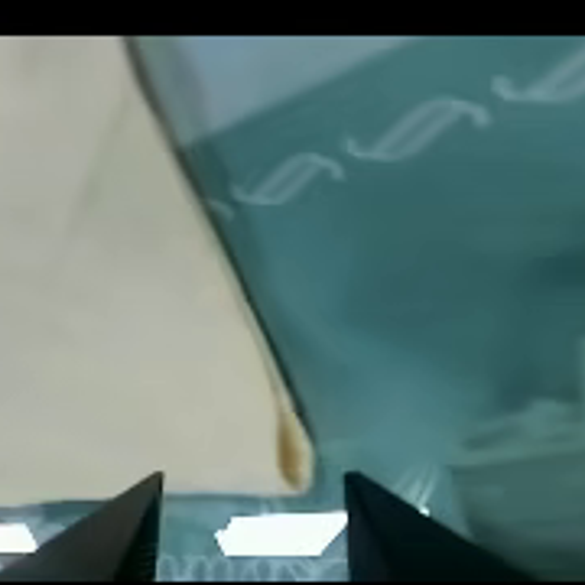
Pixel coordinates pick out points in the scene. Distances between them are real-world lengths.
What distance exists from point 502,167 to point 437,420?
0.07 metres

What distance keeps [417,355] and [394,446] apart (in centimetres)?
3.2

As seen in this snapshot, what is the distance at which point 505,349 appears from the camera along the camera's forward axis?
0.19m

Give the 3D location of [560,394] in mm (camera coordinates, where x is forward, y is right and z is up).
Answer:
(182, 64, -25)

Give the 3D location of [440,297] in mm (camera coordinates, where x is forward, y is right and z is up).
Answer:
(190, 37, -1)

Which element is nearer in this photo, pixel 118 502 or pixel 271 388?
pixel 118 502

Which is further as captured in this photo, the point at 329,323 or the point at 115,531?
the point at 329,323

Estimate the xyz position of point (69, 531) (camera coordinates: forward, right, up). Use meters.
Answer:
(0.149, -0.046, -0.049)

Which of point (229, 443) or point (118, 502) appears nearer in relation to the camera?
point (118, 502)

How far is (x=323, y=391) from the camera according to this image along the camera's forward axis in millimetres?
223

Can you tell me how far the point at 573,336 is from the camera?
0.18m

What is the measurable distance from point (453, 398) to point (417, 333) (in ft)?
0.07

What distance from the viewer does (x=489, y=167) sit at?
0.17m

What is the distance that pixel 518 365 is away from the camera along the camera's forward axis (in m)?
0.19

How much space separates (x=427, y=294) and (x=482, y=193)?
0.098 feet

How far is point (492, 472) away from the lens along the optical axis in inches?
7.92

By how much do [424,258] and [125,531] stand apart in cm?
9.7

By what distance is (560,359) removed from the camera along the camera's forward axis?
17.9 cm

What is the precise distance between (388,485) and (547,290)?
0.08m

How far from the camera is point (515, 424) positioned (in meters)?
0.19

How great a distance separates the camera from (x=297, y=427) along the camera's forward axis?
9.18 inches
